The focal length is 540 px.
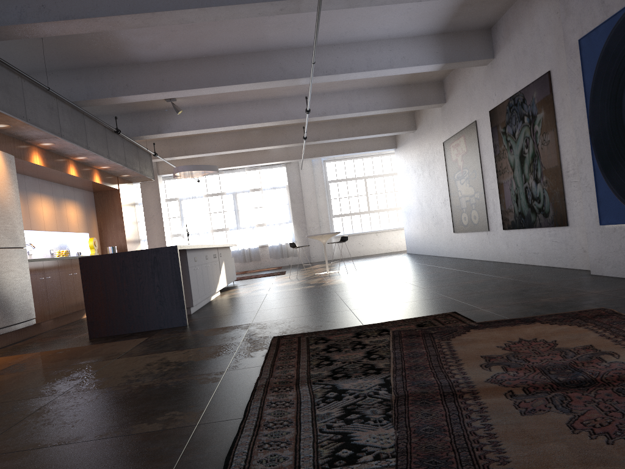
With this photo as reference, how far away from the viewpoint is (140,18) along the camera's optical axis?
5913mm

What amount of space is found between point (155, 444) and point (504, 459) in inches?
59.9

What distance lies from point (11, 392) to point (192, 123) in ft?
28.0

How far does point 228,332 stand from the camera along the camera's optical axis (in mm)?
5471

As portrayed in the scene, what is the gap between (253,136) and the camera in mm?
14510

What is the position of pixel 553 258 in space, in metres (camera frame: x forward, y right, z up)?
(7.85, 3.17, -0.17)

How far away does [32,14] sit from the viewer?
572 cm

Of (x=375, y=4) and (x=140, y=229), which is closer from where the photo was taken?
(x=375, y=4)

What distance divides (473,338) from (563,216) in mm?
4494

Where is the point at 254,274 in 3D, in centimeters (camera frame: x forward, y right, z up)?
(1667, -251, -87)

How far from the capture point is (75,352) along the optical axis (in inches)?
213

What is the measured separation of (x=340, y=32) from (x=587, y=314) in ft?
20.0

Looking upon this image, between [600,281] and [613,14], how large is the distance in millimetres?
2742

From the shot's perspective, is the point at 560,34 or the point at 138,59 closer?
the point at 560,34

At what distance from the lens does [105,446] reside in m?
2.48

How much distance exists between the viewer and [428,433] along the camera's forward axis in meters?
2.06

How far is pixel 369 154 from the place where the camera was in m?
20.6

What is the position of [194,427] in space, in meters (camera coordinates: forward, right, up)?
(2.59, -0.67, -0.87)

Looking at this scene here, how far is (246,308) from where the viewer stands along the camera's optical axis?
24.4ft

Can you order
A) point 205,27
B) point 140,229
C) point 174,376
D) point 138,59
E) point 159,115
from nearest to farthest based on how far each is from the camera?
point 174,376, point 205,27, point 138,59, point 159,115, point 140,229

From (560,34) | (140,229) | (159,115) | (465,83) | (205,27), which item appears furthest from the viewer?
(140,229)

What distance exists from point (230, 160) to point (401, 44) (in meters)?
9.49
